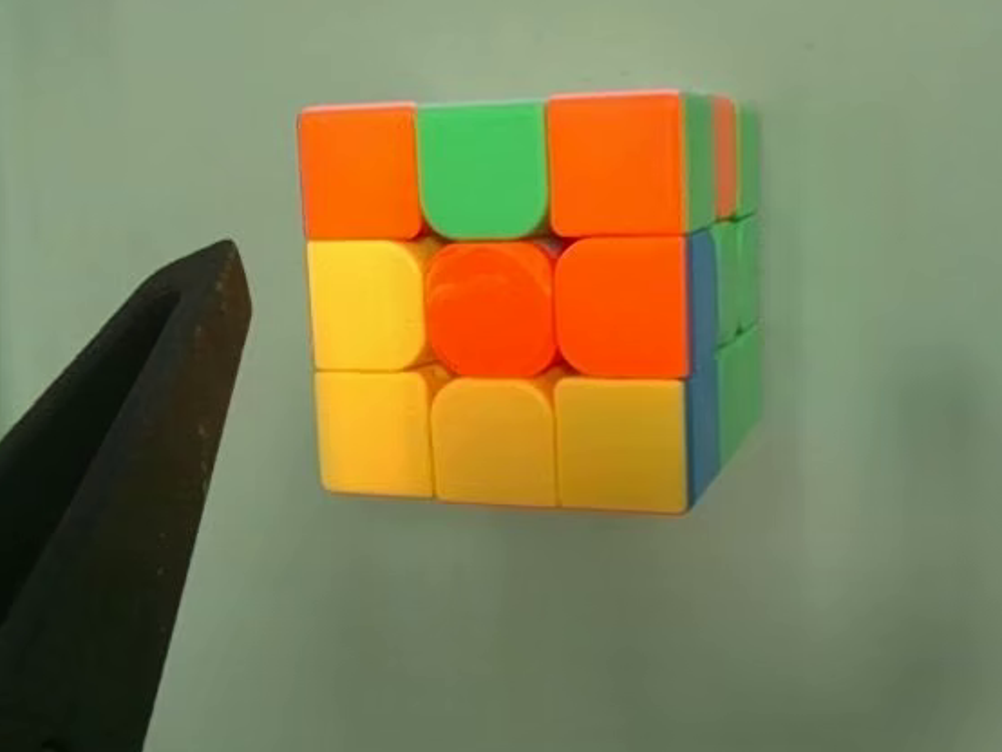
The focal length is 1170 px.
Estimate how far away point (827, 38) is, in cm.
19.4
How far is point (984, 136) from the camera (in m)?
0.190
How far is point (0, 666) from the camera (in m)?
0.071
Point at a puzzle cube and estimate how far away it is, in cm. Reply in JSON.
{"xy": [530, 228], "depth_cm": 15.5}
